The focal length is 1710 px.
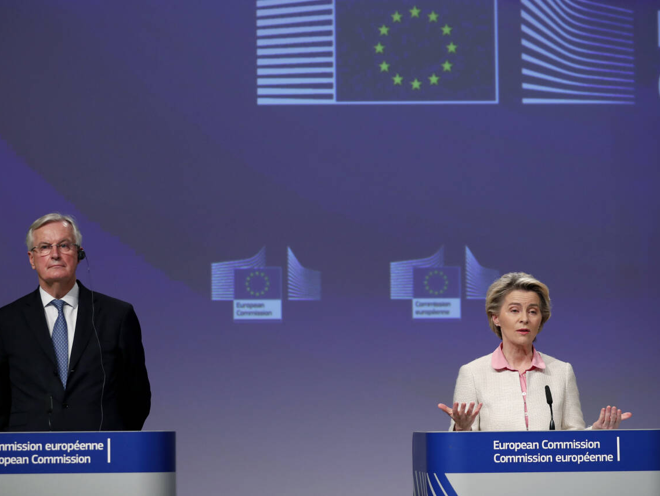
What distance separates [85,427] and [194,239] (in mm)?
4213

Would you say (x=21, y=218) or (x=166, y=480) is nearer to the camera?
(x=166, y=480)

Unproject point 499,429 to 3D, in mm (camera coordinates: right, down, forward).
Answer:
(587, 628, 5920)

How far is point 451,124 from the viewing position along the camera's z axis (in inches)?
412

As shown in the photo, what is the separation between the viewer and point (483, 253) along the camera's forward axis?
1040 cm

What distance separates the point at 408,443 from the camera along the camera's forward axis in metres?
10.2

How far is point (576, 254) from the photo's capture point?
34.5 ft

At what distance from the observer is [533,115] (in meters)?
10.5

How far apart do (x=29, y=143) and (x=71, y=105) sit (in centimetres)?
34

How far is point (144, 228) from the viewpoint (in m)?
10.2

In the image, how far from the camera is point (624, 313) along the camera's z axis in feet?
34.6

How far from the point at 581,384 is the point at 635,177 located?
1.33m

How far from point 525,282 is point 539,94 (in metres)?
4.42

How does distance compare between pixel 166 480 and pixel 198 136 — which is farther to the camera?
pixel 198 136

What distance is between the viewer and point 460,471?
494cm

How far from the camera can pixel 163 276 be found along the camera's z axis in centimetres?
1022

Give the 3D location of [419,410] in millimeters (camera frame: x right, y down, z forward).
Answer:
(541, 976, 10264)

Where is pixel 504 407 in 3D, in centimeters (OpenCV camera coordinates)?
(61, 56, 600)

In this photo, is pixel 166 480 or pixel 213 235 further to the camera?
pixel 213 235

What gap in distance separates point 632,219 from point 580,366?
3.18 ft

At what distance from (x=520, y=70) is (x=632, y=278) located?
1.46 metres
